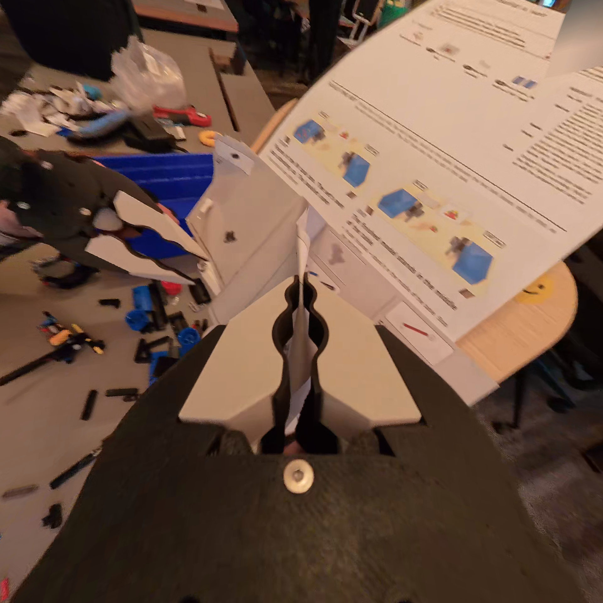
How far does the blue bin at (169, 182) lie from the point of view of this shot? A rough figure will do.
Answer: Approximately 58 cm
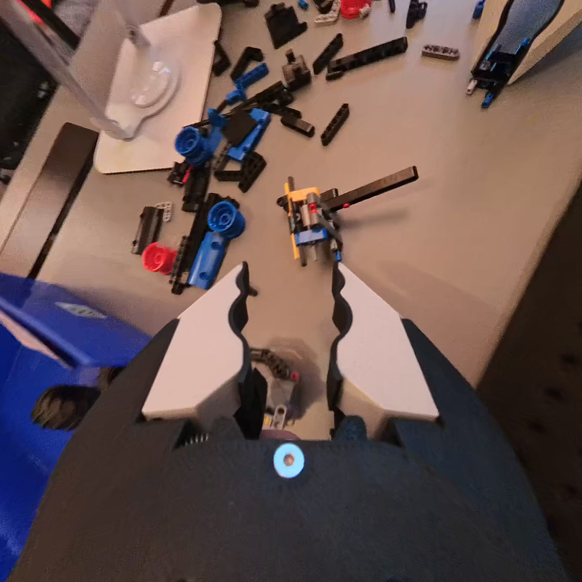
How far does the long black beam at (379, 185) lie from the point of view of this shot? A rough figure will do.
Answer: Approximately 18 cm
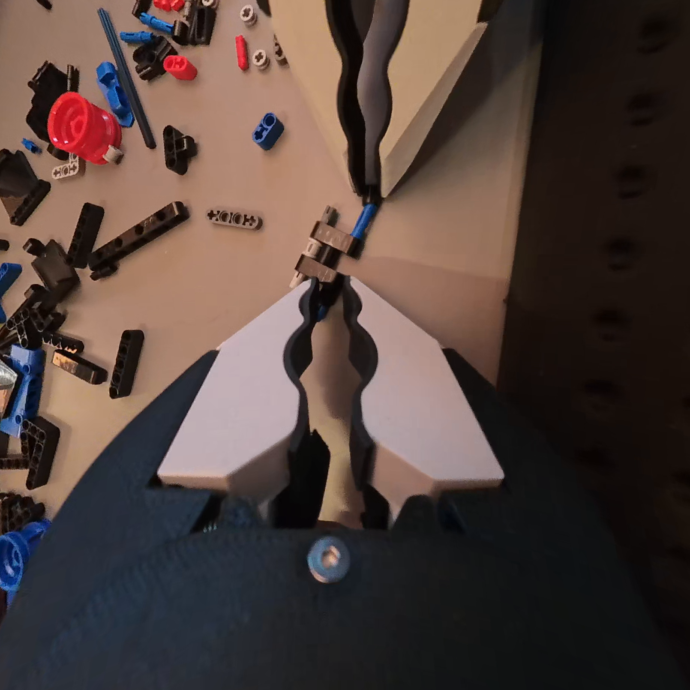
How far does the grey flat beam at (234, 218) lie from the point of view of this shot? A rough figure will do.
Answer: Approximately 16 cm
